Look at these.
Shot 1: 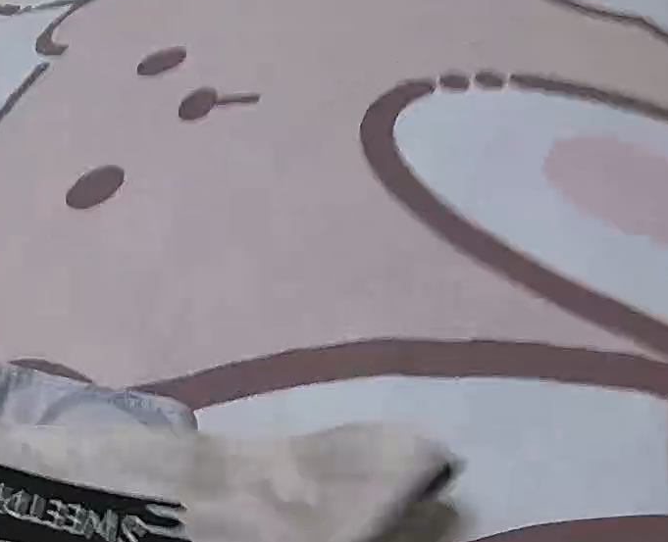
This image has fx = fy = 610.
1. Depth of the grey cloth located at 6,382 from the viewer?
~5.7 inches
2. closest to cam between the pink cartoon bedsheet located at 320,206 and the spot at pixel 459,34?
the pink cartoon bedsheet located at 320,206
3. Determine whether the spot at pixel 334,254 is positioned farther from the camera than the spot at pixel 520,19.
no
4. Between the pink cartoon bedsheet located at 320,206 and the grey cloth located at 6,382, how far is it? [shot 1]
~4.0 inches
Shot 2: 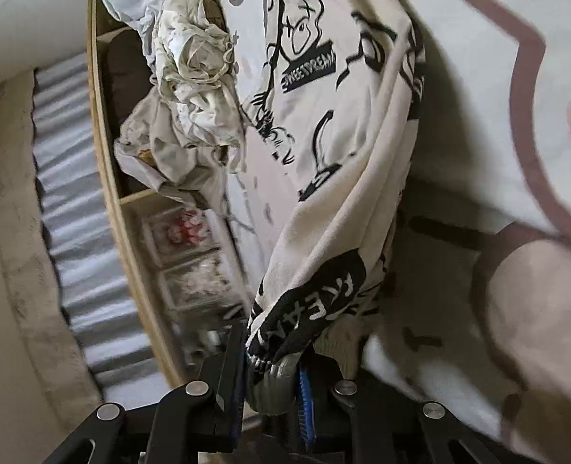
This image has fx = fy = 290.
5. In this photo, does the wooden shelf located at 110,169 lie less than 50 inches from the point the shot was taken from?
yes
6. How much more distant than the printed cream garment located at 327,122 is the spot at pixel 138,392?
~25.2 inches
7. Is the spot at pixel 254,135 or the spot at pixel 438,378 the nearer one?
the spot at pixel 438,378
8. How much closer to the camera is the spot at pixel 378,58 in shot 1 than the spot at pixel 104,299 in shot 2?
25.8 inches
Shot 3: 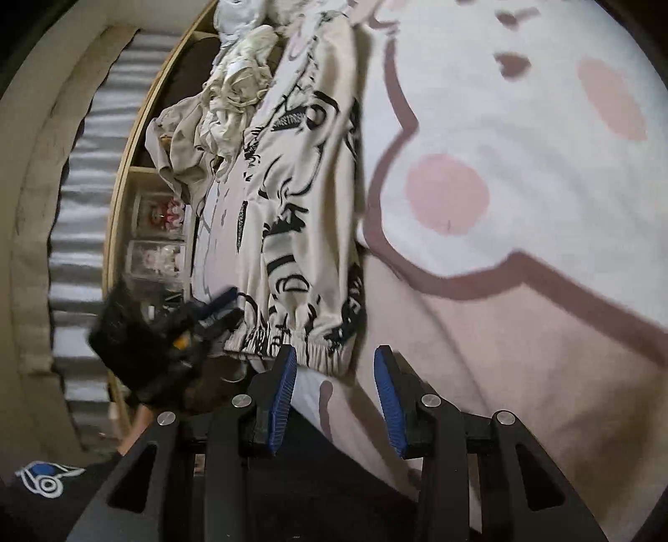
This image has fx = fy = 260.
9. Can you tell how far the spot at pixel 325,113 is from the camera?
~6.3 inches
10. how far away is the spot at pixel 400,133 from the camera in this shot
~5.1 inches
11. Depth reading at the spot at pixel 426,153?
~4.5 inches
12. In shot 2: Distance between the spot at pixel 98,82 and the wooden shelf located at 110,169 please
~13.1 inches
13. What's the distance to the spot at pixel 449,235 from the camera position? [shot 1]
~6.6 inches
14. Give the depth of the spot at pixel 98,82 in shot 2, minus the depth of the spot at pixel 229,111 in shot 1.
19.0 inches
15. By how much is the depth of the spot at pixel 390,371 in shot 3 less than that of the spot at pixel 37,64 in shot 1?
8.6 inches
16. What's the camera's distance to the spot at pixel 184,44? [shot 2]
~14.9 inches
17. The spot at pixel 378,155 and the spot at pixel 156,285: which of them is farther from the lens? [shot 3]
the spot at pixel 156,285
